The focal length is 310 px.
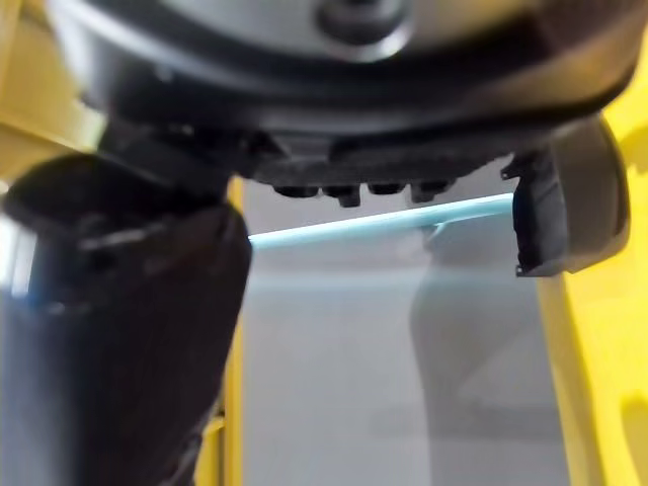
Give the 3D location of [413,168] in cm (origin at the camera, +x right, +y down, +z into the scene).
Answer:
(1.8, -1.7, 6.5)

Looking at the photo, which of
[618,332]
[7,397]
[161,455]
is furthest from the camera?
[618,332]

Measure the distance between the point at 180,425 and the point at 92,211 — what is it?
0.050 m

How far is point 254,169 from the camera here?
68 millimetres

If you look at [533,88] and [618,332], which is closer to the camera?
[533,88]

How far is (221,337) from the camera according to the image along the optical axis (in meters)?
0.072

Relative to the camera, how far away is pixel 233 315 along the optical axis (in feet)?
0.246

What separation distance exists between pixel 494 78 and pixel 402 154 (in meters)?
0.018

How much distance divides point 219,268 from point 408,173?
0.047 m

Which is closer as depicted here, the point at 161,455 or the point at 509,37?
the point at 509,37

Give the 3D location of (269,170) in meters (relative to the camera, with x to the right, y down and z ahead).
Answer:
(-0.014, -0.018, 0.069)

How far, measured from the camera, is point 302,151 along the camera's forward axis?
0.198ft

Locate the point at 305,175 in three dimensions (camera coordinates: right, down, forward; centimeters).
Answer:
(-0.6, -1.7, 7.1)

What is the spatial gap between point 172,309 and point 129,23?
46mm

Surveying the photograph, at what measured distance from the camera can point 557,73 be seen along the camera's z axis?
0.046 meters

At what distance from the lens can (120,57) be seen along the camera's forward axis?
45mm

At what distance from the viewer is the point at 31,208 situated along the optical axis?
3.7 cm

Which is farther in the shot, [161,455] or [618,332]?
[618,332]

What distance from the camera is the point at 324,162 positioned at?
64mm

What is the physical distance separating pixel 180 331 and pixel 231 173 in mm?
35

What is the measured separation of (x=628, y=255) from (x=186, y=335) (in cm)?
26.4

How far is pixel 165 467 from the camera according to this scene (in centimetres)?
6.6

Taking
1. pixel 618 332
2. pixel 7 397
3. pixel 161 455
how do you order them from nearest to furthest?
pixel 7 397 < pixel 161 455 < pixel 618 332
